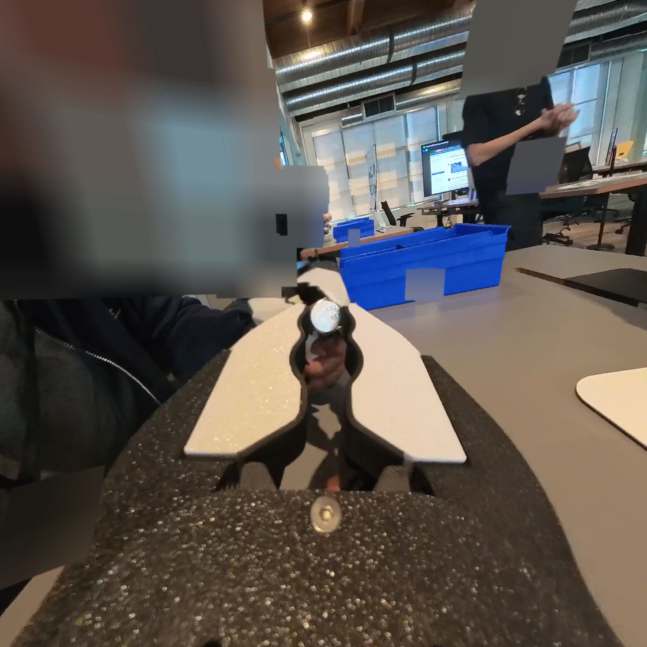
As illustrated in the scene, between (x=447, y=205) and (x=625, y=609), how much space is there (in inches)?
163.14

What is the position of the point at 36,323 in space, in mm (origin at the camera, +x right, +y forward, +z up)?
(-243, 230, 0)

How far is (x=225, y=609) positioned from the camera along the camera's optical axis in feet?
0.129

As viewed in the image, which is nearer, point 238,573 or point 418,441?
point 238,573

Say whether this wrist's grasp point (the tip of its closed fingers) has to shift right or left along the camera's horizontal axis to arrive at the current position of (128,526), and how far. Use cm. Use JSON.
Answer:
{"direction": "left", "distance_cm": 3.7}

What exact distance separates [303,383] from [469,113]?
6.130 feet

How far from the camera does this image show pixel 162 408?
73 millimetres

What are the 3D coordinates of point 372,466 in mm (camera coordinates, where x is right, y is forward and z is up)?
(13, 72, -38)

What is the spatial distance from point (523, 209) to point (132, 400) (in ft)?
6.194

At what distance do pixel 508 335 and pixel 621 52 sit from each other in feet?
27.715

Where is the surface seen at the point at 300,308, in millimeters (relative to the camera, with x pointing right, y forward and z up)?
(-10, 119, 7)

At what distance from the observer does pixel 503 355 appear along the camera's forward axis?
29.9 centimetres

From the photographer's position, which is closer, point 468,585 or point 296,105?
point 468,585

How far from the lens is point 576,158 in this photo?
3.048 metres

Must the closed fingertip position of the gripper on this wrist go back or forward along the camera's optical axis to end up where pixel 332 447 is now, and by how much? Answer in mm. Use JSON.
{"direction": "forward", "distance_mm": 84}

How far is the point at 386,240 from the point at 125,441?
602 millimetres

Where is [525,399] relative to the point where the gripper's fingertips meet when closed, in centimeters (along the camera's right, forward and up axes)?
(17.3, 8.9, -7.4)

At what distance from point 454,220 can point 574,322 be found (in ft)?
17.817

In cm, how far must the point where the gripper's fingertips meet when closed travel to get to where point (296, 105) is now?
562.0

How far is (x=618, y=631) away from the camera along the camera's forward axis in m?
0.110

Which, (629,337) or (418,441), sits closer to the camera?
(418,441)

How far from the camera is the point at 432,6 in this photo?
11.923ft

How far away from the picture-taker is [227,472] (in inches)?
2.37

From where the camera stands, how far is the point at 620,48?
4.797 m

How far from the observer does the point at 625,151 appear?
12.457 ft

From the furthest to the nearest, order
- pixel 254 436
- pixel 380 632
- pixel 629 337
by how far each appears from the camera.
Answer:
1. pixel 629 337
2. pixel 254 436
3. pixel 380 632

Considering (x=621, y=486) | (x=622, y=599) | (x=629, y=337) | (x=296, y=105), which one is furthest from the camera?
(x=296, y=105)
